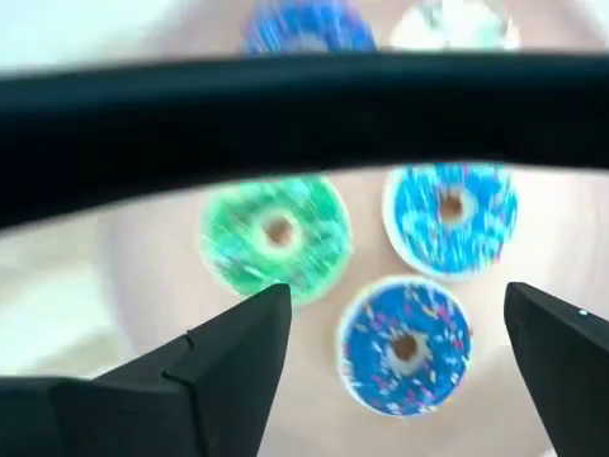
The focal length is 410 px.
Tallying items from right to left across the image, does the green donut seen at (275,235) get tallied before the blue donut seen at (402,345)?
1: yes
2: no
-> 2
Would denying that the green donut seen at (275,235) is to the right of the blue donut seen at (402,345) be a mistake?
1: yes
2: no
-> 2
